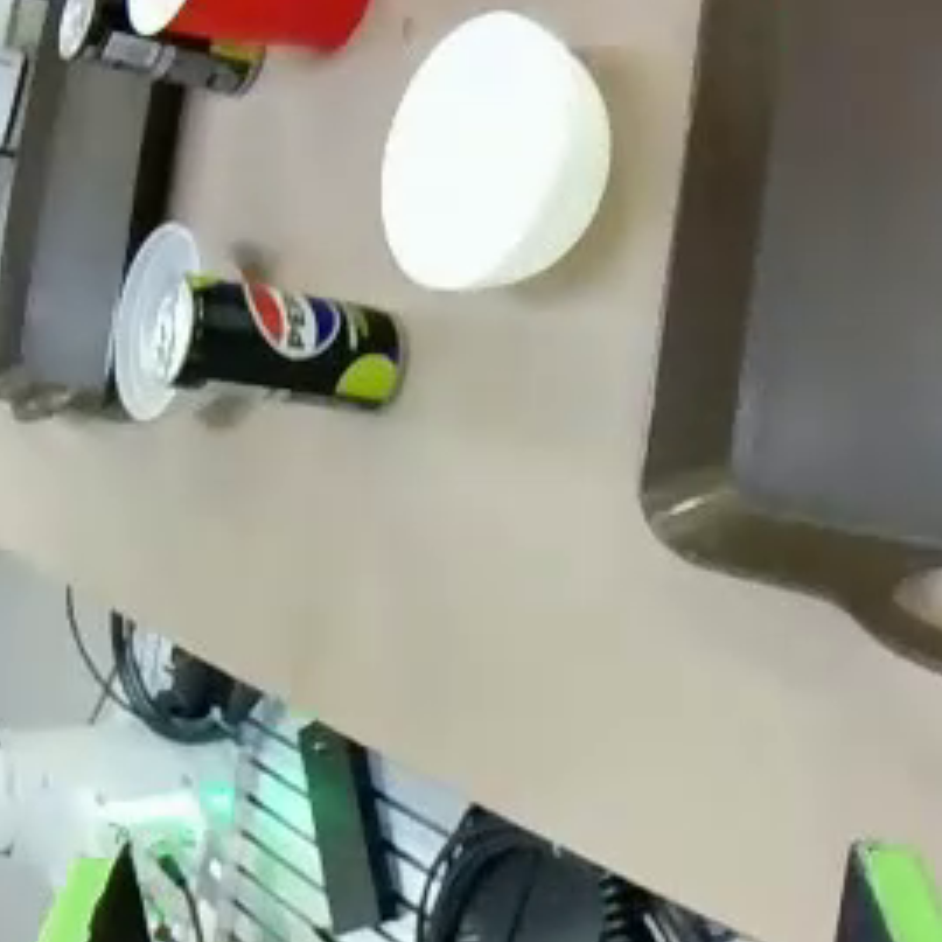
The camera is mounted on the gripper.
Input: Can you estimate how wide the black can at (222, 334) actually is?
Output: 4.4 centimetres
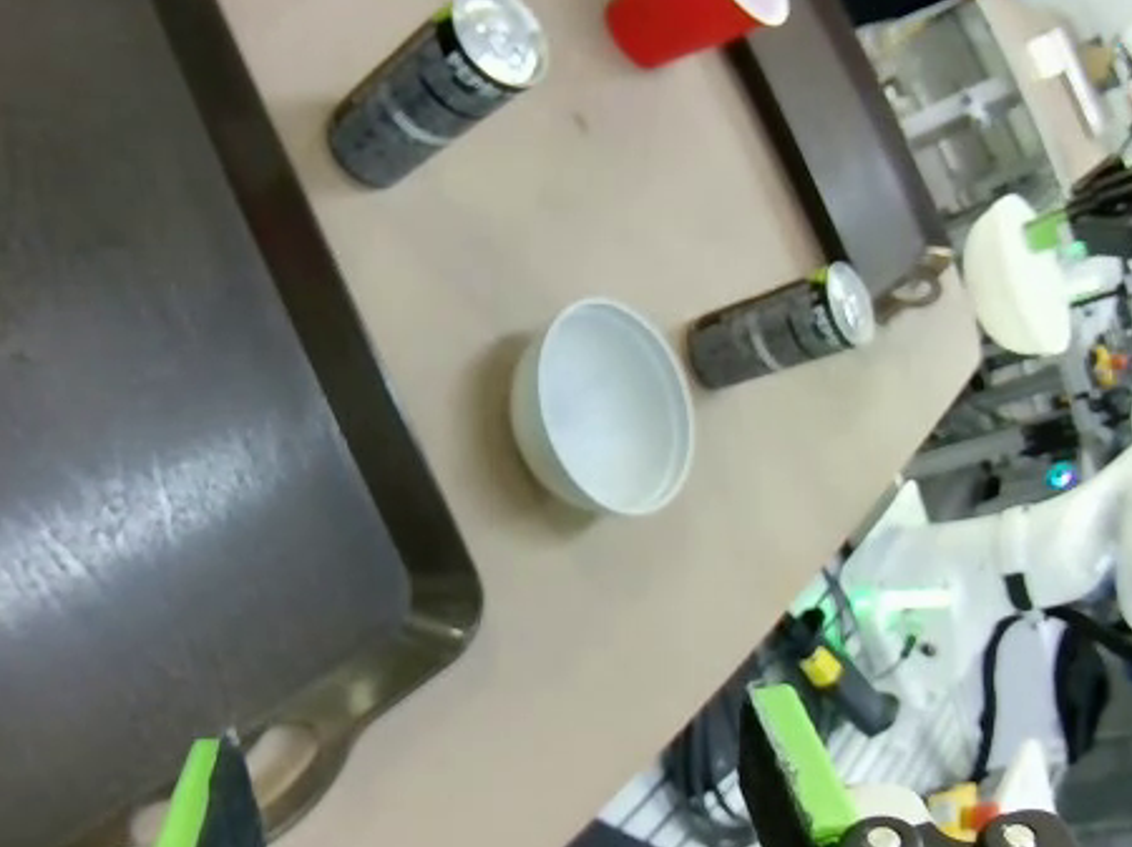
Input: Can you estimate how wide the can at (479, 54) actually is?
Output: 4.8 centimetres
